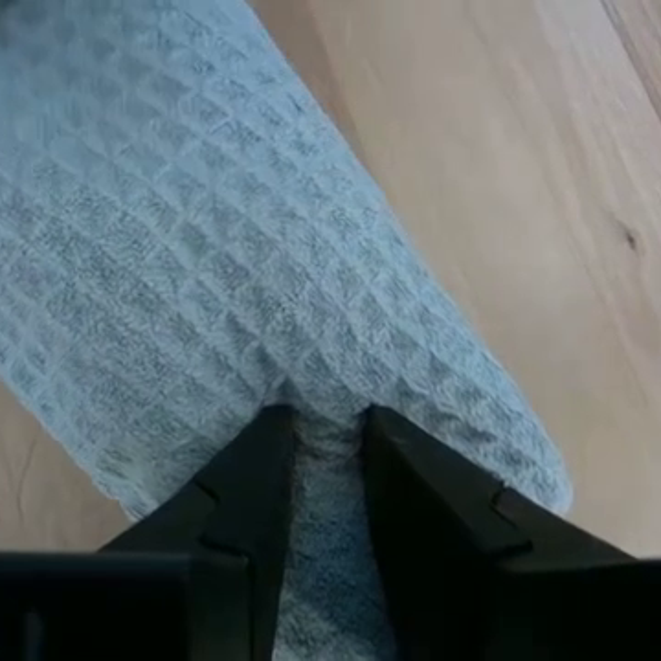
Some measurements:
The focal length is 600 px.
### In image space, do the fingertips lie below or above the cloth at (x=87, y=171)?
below

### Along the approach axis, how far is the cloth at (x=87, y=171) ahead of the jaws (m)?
0.007 meters

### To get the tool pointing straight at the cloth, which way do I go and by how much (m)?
0.042 meters to the left; 0.047 meters up

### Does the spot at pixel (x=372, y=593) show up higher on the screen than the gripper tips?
no

